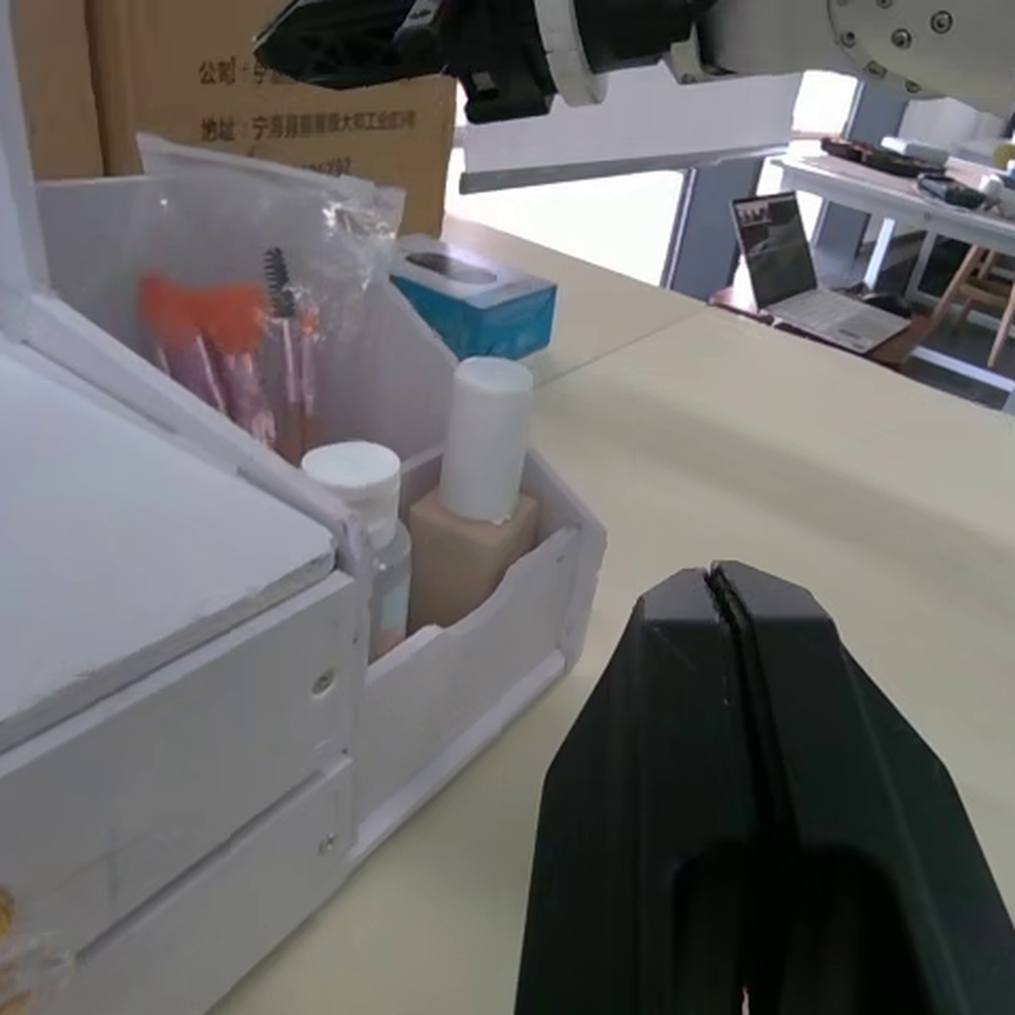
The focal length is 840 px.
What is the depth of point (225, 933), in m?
0.181
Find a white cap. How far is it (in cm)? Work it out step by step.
Position in the image: (493, 390)
Edge pixels: (476, 518), (498, 357)
Size in pixels = sqrt((498 - 476)^2 + (518 - 357)^2) = 162 px
Real size: about 4.9 cm
Distance = focal length * real size / size in pixels = 840 * 4.9 / 162 = 25.4 cm
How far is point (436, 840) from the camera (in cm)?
24.4
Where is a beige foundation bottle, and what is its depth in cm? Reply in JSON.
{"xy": [474, 527], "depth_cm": 25.5}
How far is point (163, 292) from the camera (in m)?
0.276
